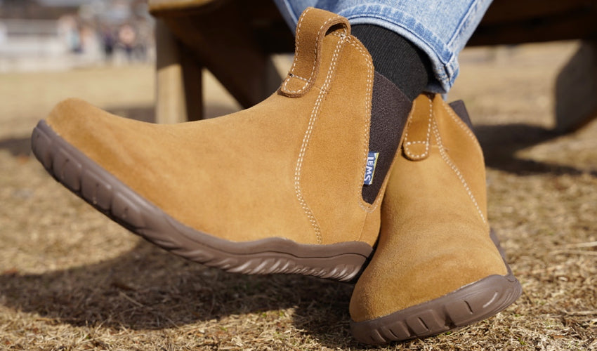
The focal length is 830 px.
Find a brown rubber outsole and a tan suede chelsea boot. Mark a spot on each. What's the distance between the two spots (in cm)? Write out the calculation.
Brown rubber outsole: at (185, 236), depth ~ 56.1 cm
Tan suede chelsea boot: at (248, 165), depth ~ 60.1 cm
Difference across the image ~ 6.3 cm
Depth difference = 60.1 - 56.1 = 4.0 cm
Distance = sqrt(difference across the image**2 + depth difference**2) = sqrt(6.3**2 + 4.0**2) = 7.5 cm
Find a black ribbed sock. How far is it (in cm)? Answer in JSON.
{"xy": [396, 58], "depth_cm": 66.5}
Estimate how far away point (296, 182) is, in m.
0.62
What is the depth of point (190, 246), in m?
0.56
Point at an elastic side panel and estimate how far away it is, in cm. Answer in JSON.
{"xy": [385, 130], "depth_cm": 67.1}
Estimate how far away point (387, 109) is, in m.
0.67
